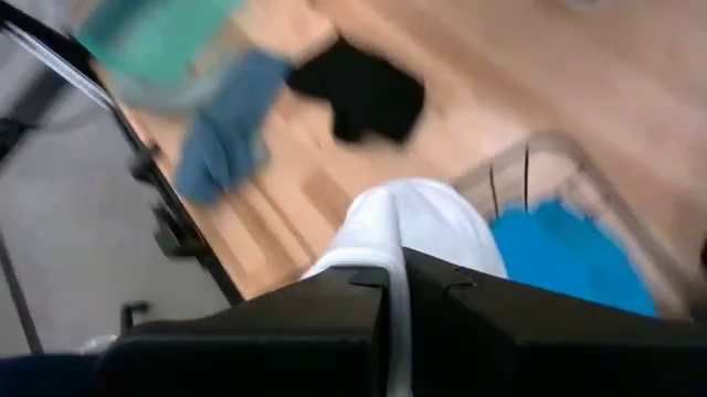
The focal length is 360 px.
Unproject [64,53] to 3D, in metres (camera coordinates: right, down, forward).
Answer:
(-0.482, -0.244, 0.585)

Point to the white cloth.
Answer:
(389,256)

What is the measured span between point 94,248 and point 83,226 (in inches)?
6.39

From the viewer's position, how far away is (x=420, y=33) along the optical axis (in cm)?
43.1

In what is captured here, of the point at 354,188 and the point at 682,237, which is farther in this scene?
the point at 354,188

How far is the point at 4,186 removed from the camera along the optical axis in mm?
2165

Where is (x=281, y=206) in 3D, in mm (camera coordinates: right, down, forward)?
(-94, 8, 451)

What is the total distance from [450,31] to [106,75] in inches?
21.72

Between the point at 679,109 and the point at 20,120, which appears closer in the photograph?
the point at 679,109

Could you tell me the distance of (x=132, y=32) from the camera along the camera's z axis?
591 millimetres

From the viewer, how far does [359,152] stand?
42.8 cm

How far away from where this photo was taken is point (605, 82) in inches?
13.88

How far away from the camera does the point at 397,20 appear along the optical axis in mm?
445

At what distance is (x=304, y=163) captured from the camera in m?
0.452

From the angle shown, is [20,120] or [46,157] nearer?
[20,120]

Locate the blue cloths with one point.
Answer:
(563, 259)

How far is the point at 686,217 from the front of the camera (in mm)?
311

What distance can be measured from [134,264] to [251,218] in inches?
62.20

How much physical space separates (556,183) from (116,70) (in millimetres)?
611
